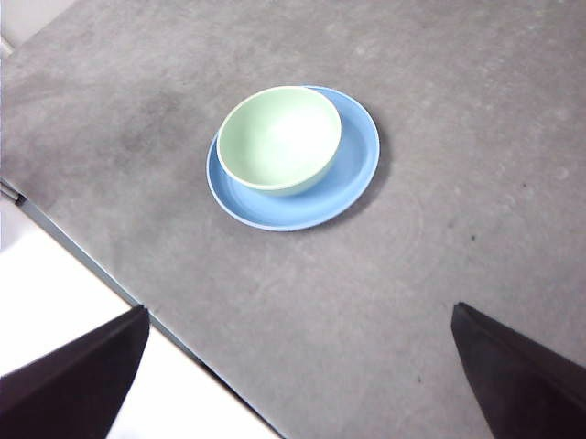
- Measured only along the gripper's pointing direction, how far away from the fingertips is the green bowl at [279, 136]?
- It's 15.3 in.
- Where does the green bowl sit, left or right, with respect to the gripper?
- Left, no doubt.
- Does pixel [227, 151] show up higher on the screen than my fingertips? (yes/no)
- Yes.
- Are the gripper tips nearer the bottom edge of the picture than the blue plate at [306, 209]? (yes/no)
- Yes.
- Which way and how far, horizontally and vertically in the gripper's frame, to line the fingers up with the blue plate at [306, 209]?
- The gripper should go 0.2 in to the right and 3.2 in down.
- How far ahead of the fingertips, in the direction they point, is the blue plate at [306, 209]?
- 12.6 in ahead.
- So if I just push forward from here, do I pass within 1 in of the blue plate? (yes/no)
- No.
